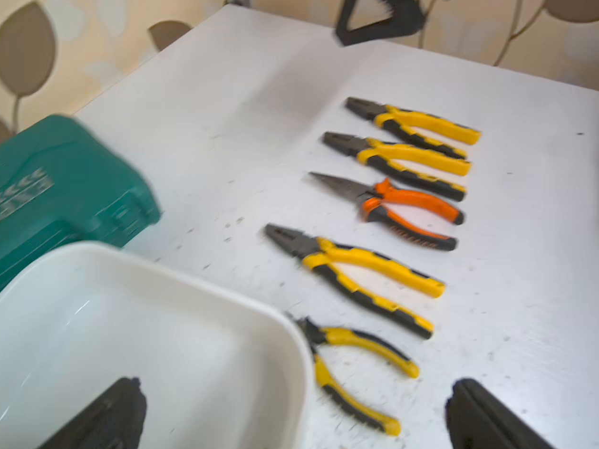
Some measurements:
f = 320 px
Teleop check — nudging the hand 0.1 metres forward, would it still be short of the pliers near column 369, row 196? Yes
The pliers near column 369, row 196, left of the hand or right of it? Right
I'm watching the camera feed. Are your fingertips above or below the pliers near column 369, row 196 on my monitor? Below
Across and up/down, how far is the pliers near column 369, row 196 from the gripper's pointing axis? 0.077 metres right, then 0.051 metres down
